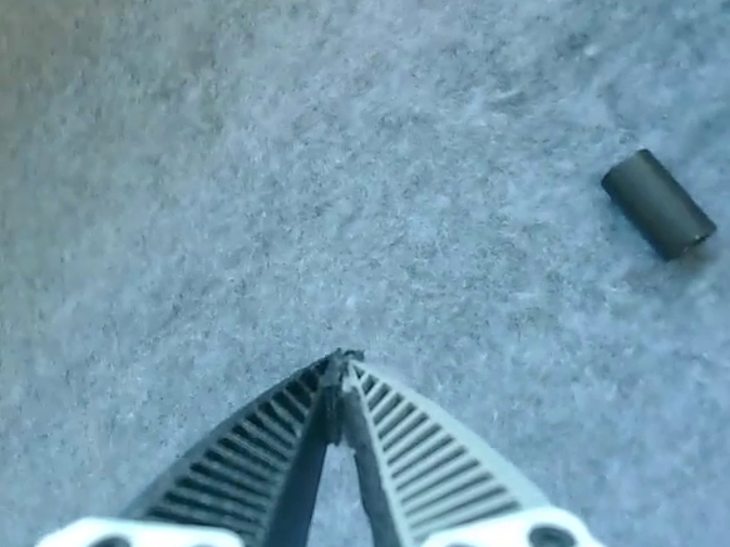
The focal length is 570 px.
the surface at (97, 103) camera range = 32.7 centimetres
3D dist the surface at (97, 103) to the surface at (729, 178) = 31.4 centimetres
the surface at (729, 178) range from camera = 17.9 centimetres
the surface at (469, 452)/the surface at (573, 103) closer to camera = The surface at (469, 452)
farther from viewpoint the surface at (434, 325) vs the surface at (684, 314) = The surface at (434, 325)
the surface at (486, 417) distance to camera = 20.7 centimetres
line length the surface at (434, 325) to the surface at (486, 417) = 3.9 centimetres
